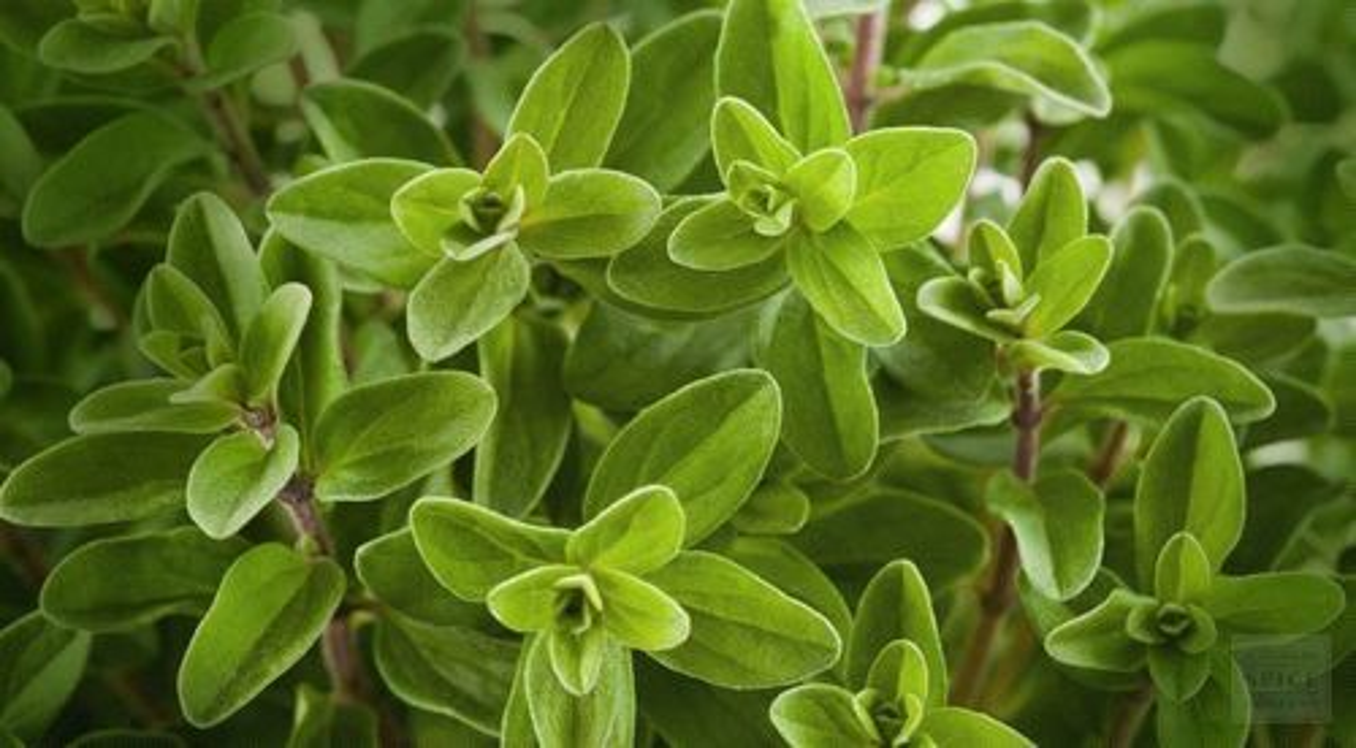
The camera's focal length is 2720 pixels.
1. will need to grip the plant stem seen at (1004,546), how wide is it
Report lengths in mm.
Approx. 2mm
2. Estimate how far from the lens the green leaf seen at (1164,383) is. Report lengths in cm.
Approx. 20.2cm
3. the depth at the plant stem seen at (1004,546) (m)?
Approx. 0.216m
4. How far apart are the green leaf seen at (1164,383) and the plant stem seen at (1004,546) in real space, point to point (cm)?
Approx. 2.2cm
